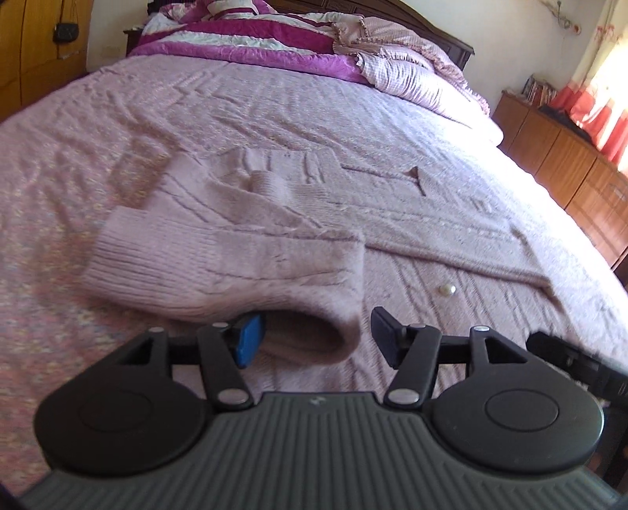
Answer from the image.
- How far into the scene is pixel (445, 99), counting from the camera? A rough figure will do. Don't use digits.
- one hundred twenty centimetres
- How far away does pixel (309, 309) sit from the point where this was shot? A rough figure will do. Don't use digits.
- fourteen centimetres
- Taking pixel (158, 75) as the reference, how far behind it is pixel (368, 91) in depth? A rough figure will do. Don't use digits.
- forty centimetres
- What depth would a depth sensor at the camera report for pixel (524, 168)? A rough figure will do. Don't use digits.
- one hundred seventy-six centimetres
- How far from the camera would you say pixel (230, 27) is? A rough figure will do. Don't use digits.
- one hundred twenty-six centimetres
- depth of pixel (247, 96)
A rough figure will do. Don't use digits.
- sixty centimetres
